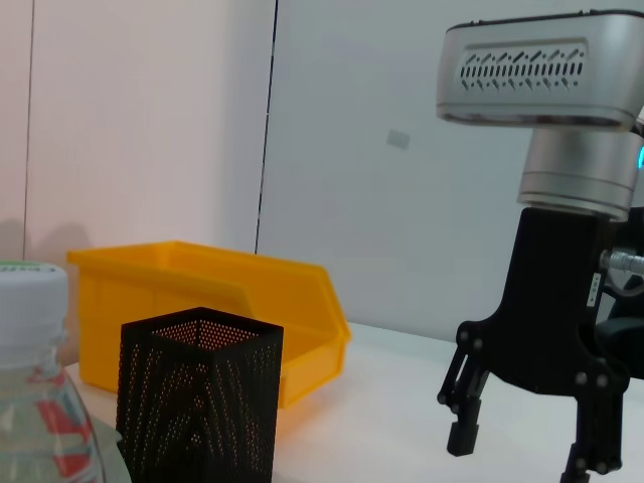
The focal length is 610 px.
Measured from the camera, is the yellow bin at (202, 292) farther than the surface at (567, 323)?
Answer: Yes
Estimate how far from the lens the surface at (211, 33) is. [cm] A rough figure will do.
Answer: Its depth is about 75 centimeters.
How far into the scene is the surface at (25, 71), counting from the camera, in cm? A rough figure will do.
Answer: I'd estimate 53 centimeters.
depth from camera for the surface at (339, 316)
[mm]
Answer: Somewhere near 560 millimeters.
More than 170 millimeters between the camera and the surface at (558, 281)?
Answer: Yes
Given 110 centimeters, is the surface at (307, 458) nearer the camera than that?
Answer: Yes
